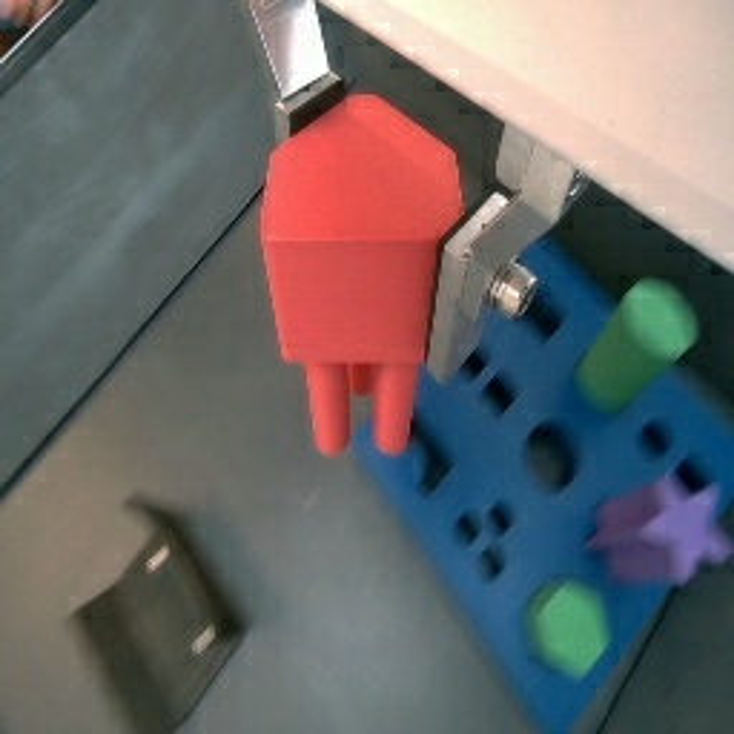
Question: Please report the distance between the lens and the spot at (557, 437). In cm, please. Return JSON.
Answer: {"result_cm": 39.0}

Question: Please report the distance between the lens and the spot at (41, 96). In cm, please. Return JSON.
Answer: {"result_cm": 43.7}

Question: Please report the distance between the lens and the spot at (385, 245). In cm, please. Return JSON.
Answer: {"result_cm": 11.3}

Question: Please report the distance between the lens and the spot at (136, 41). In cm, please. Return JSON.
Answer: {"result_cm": 46.3}

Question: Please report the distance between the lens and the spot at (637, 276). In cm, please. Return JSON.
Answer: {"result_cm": 40.6}

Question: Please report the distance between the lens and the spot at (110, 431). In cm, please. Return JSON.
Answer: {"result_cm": 47.7}

